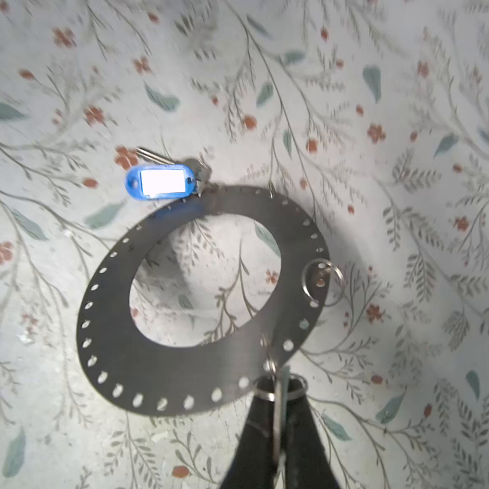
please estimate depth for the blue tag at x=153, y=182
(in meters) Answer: 0.184 meters
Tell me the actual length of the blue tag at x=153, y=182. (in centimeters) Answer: 4.6 centimeters
